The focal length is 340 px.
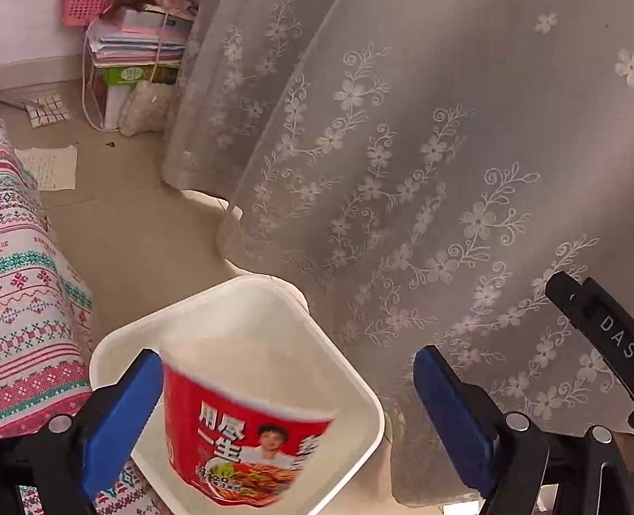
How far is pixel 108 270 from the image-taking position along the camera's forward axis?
54.9 centimetres

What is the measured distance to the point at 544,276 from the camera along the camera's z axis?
333 mm

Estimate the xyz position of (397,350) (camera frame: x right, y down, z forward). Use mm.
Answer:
(114, 129, 454)

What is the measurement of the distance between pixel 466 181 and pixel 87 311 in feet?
1.565

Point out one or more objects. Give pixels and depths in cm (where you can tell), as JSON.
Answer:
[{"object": "red instant-noodle cup", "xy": [241, 438]}, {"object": "lace curtain", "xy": [461, 118]}, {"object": "white square trash bin", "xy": [351, 383], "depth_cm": 33.5}]

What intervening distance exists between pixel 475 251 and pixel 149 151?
805mm

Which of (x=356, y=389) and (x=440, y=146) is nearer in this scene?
(x=356, y=389)

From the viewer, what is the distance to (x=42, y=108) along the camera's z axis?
0.690 metres

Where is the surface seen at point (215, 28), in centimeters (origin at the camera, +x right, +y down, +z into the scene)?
(-17.5, -41.7, 49.2)

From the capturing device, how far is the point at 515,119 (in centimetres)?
29.1

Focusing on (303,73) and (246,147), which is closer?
(303,73)

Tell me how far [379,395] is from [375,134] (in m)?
0.412

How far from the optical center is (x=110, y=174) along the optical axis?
68.3cm

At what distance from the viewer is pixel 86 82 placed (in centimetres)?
78.8

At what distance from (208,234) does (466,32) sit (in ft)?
2.037

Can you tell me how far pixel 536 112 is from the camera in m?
0.266

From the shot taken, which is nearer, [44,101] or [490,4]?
[490,4]

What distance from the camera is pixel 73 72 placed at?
80.8 centimetres
